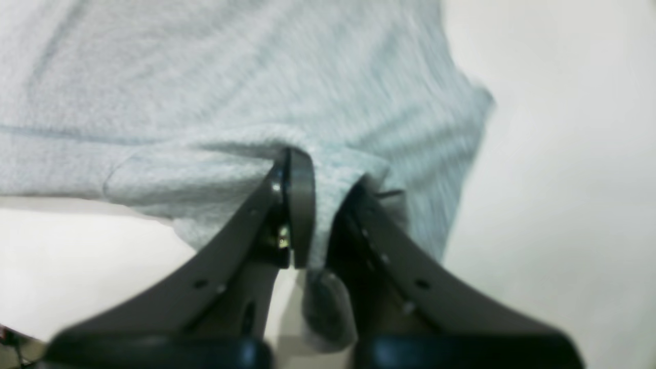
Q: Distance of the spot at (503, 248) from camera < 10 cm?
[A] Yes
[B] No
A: B
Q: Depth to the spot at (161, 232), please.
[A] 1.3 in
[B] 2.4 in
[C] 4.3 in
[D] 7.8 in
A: D
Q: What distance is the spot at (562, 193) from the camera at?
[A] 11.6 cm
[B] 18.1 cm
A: B
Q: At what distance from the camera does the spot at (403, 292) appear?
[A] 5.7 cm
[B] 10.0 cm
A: A
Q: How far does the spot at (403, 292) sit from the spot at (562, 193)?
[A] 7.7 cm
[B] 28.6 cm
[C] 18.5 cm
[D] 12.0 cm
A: C
